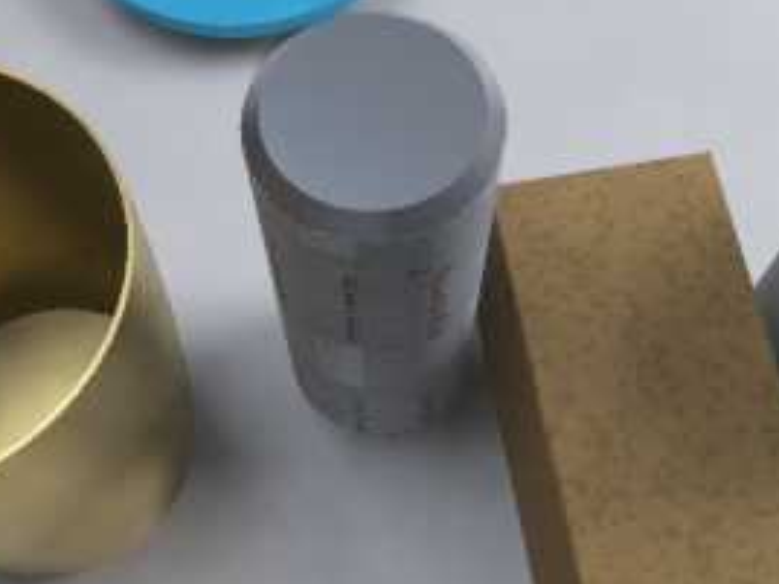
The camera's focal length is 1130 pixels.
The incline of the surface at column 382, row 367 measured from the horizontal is 90°.
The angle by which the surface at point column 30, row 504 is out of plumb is 1°.
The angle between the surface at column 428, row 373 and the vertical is 0°.
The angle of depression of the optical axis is 66°.
